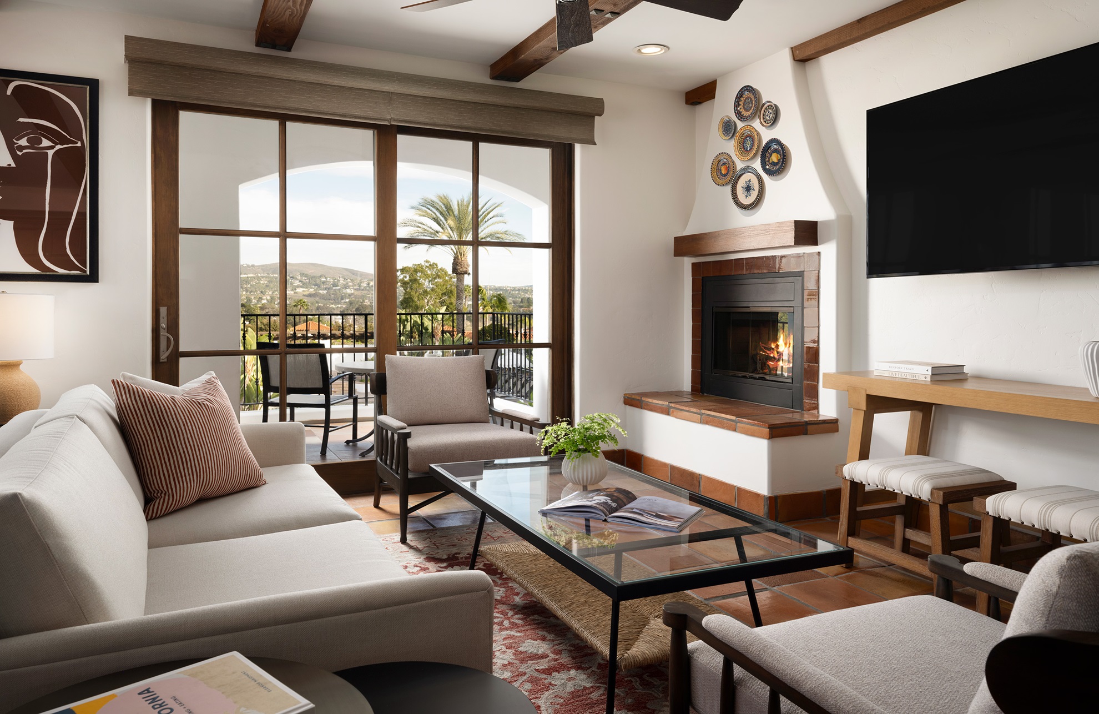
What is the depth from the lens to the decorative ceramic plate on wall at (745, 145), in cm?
434.4
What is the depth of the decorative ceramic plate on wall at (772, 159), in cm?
414.5
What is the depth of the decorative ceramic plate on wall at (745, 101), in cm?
434.8
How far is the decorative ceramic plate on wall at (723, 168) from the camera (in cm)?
453.5
